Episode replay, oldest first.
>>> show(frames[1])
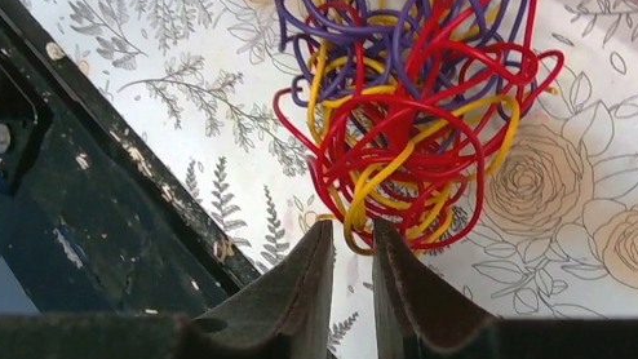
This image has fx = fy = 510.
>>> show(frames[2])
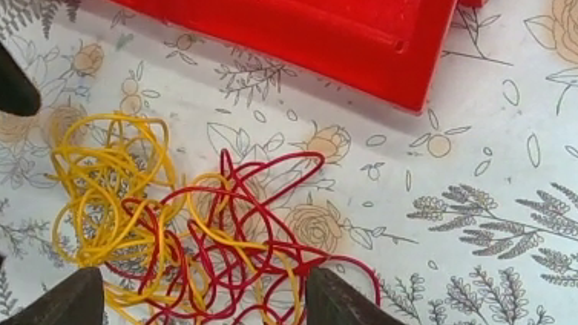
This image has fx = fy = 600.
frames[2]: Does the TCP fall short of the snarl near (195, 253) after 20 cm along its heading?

no

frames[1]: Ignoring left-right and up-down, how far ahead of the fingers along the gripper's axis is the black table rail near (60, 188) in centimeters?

10.7 cm

